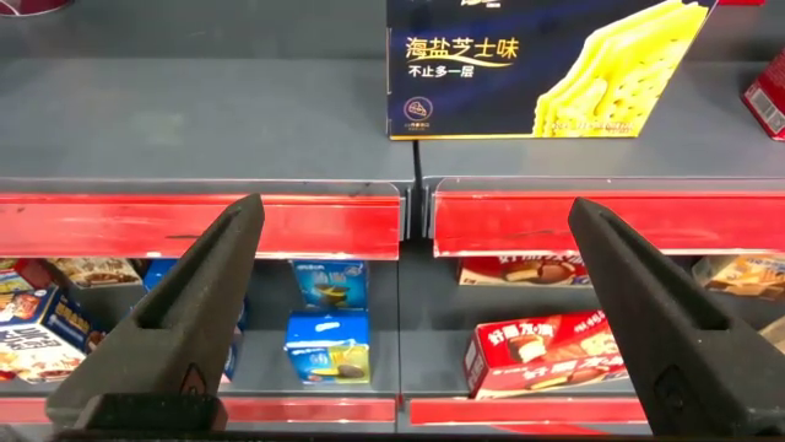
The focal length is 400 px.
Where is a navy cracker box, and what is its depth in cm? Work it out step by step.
Position in the image: (539, 68)
Endpoints: (386, 69), (676, 69)
Size in pixels = 676 − 386 = 290 px
True size ≈ 15.6 cm
Depth = focal length × true size ÷ size in pixels = 400 × 15.6 ÷ 290 = 21.5 cm
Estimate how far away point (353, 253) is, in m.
0.242
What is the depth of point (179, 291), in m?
0.085
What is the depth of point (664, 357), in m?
0.081
